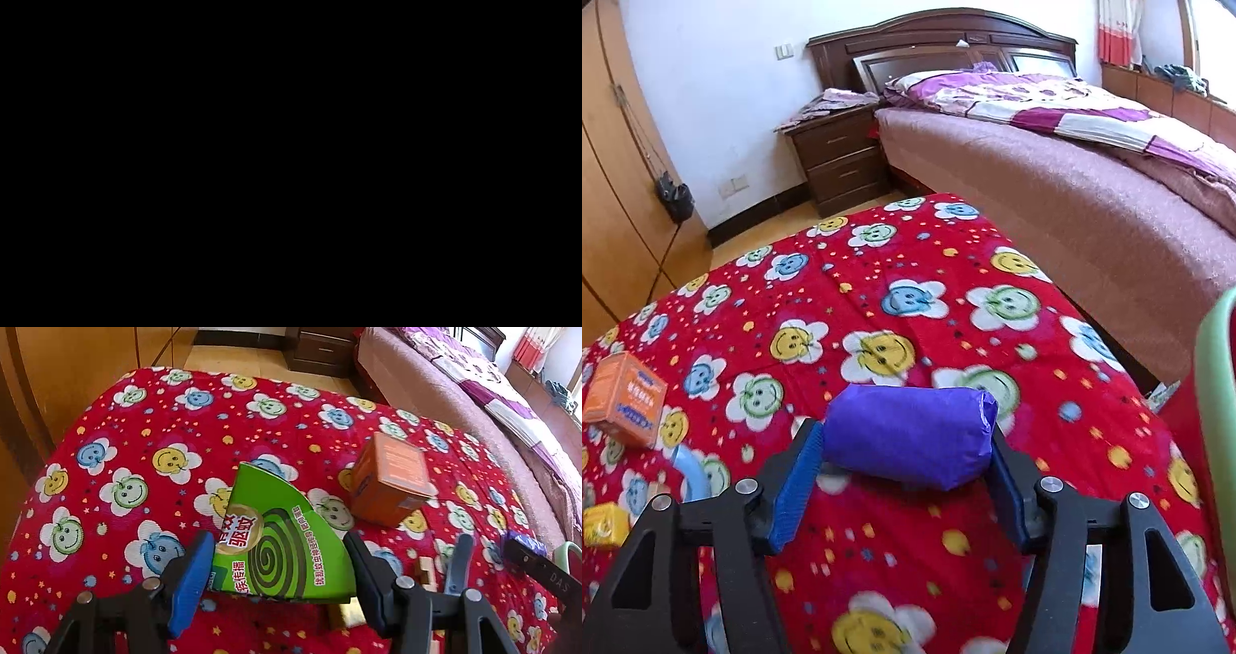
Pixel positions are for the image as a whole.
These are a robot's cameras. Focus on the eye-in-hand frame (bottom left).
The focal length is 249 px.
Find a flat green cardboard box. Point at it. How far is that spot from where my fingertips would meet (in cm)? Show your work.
Where the fingertips would meet: at (280, 535), depth ~ 13.1 cm
Flat green cardboard box: at (280, 543), depth ~ 10.3 cm
Forward = object depth - fingertip depth = 10.3 - 13.1 = -2.8 cm
Right of the fingertips ~ 0.0 cm
Down from the fingertips ~ -0.4 cm
Total distance = sqrt(forward**2 + right**2 + down**2) = sqrt((-2.8)**2 + 0.0**2 + (-0.4)**2) = 2.8 cm
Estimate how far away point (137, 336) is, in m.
0.487
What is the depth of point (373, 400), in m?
1.314
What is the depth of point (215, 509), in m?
0.157
